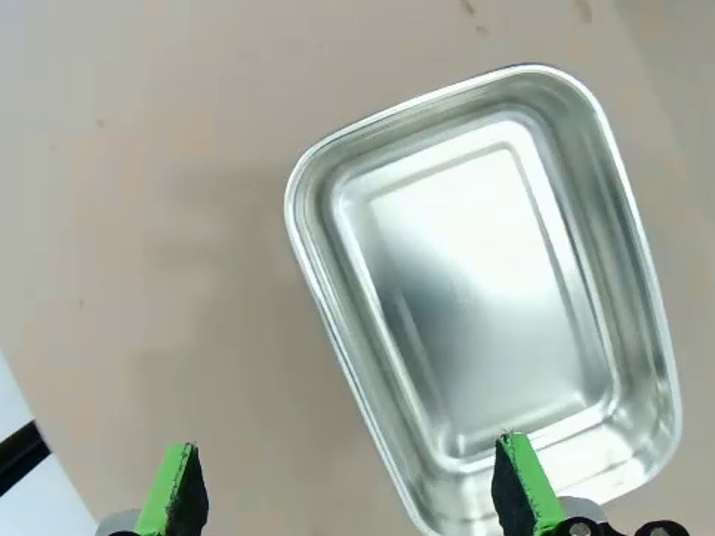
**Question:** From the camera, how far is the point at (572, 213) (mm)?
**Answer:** About 237 millimetres from the camera.

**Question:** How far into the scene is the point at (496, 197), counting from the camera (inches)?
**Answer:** The camera is 9.4 inches from the point at (496, 197).

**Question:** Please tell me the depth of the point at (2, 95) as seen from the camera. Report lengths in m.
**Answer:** Approximately 0.243 metres.

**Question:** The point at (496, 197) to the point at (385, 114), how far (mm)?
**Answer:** Around 62 millimetres.

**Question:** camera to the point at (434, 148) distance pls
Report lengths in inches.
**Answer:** Approximately 9.3 inches.

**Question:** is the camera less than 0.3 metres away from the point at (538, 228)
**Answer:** yes

